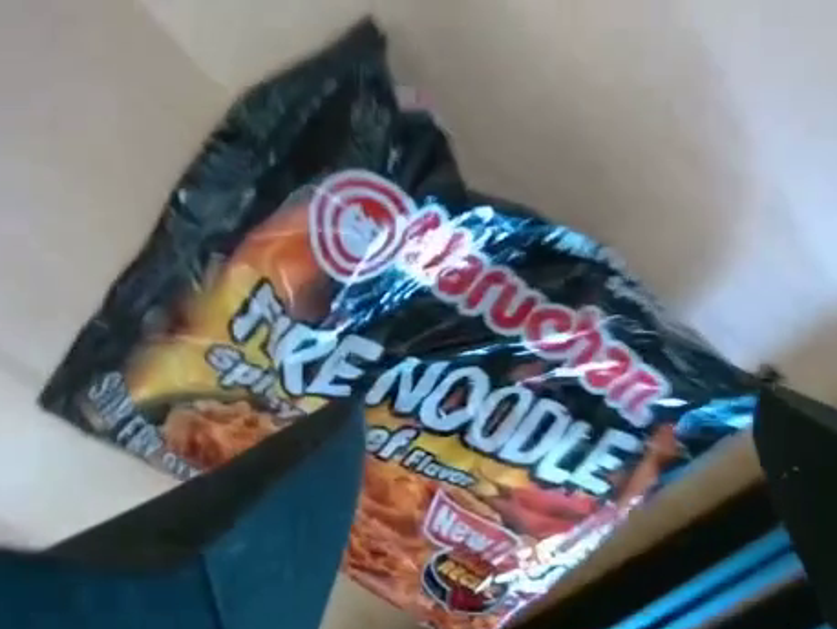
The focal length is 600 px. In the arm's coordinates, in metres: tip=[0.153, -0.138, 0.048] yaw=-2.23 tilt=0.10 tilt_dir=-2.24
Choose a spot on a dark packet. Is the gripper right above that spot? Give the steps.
Dark packet: at (408, 384)
Going straight down, the gripper lands at: (531, 374)
Gap right in the image ≈ -0.028 m
Gap up in the image ≈ -0.005 m
Image right, in the arm's axes = (cos(yaw), sin(yaw)) = (cos(-2.23), sin(-2.23)) = (-0.612, -0.790)
Image up, in the arm's axes = (-sin(yaw), cos(yaw)) = (0.790, -0.612)
Move = gap right × image right + gap up × image up = -0.028 × (-0.612, -0.790) + (-0.005) × (0.790, -0.612) = (0.013, 0.025) m
New position = tip + move = (0.153, -0.138) + (0.013, 0.025) = (0.166, -0.113) m
Length of the move = √(0.013² + 0.025²) = 0.028 m
Lined up (within 0.02 m)? 0.028 ≥ 0.02, so no
